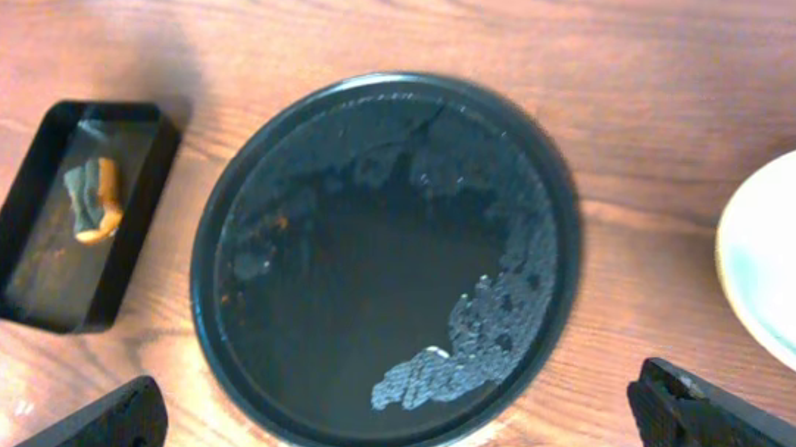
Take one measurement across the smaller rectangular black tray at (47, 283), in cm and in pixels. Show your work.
True span ≈ 27.4 cm
Edge pixels: (31, 325), (114, 103)
Span in the image = √((114 - 31)² + (325 - 103)²) = 237 px
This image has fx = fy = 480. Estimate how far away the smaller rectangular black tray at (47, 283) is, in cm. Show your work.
Distance from the camera = focal length × true span / span in the image = 480 × 27.4 / 237 = 55.5 cm
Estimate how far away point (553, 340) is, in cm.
37.1
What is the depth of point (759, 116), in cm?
38.9
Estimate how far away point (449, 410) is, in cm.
37.7
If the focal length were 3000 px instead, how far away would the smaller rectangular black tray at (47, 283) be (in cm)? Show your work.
Distance from the camera = focal length × true span / span in the image = 3000 × 27.4 / 237 = 346.8 cm
